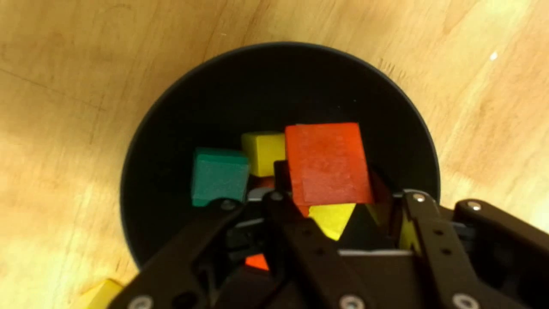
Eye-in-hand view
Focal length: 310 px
Q: What's the 3D distance the black bowl at 257,85 to the red cube at 328,159, in mm? Leave out the unit.
A: 72
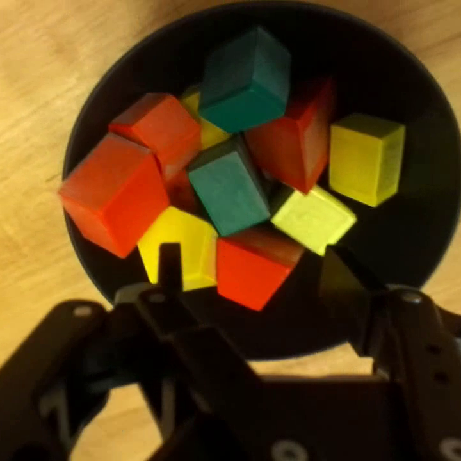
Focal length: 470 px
Q: What's the 3D distance the yellow cube at 365,161 to the dark-green cube at 244,79, in mm? Leave out the unit.
A: 71
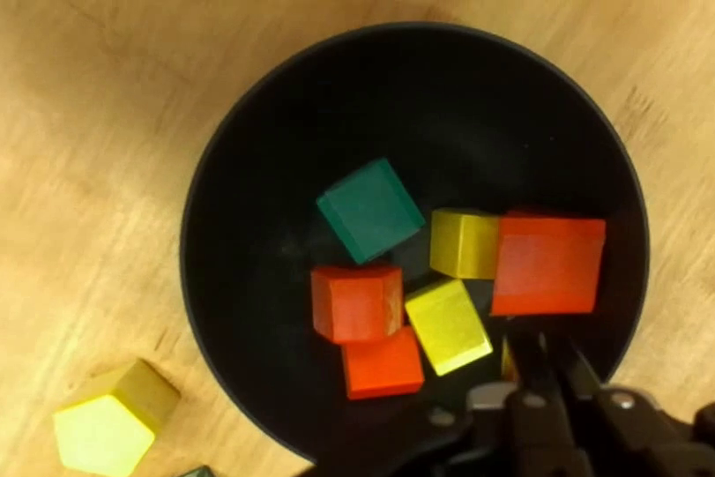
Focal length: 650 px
Q: What's the 3D distance the green cube at 370,212 to the bowl at 263,167, in mm? Leave out the unit.
A: 45
